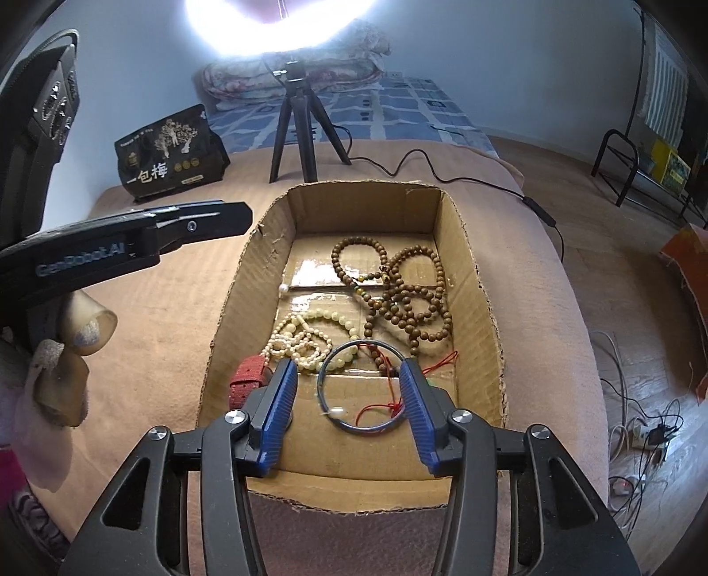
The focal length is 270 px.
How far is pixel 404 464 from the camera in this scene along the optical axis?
158mm

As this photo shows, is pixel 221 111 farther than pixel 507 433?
Yes

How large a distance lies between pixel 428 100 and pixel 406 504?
103.6cm

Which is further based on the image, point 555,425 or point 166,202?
point 166,202

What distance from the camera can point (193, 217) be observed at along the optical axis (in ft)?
0.358

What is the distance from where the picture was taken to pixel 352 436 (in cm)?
17.3

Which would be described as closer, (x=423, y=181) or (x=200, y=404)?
(x=200, y=404)

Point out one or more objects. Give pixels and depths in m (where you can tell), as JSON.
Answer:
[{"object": "red cord", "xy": [390, 406]}, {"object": "black tripod", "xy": [305, 131], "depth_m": 0.297}, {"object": "loose pearl", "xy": [283, 289], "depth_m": 0.254}, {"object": "cardboard box", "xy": [460, 248], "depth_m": 0.208}, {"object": "red watch strap", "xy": [246, 383]}, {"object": "black bag", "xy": [171, 153], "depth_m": 0.375}]

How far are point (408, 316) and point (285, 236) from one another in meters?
0.149

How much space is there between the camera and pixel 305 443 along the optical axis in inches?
6.78

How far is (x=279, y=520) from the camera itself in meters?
0.141

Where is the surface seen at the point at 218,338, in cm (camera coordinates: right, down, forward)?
(-8.6, 2.9, 16.6)

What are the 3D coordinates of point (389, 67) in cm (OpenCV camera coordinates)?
(21.9, -119.9, 105.9)

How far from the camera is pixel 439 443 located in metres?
0.069

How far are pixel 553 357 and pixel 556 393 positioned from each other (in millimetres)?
37

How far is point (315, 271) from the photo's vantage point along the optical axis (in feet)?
0.864

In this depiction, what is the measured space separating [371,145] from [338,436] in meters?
0.467

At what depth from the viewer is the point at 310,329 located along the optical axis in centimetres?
22.3
